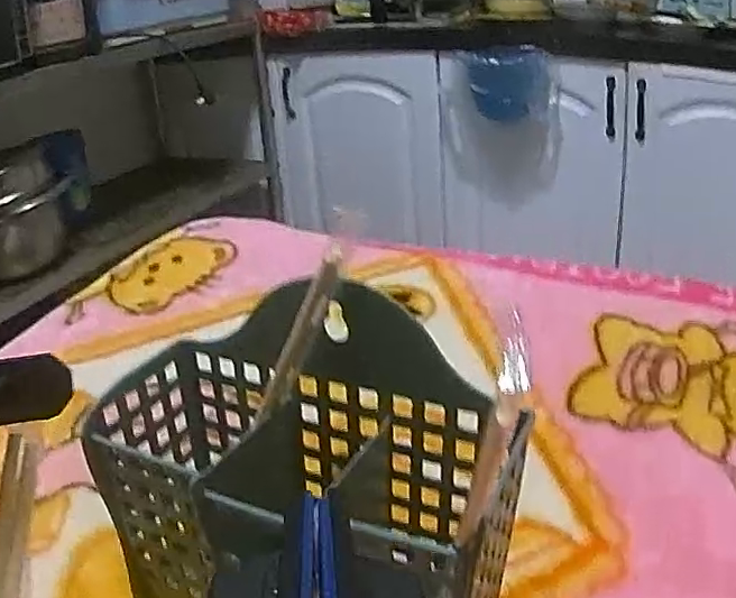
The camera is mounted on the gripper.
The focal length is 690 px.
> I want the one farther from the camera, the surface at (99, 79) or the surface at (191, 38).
surface at (99, 79)
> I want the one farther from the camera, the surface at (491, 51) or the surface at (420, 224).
surface at (420, 224)
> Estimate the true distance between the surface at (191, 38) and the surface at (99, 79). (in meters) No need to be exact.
0.4
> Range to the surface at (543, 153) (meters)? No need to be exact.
1.4
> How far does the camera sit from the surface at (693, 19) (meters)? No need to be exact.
1.5
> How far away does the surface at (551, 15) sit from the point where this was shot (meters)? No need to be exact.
1.5
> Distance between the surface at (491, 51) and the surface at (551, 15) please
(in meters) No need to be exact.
0.3
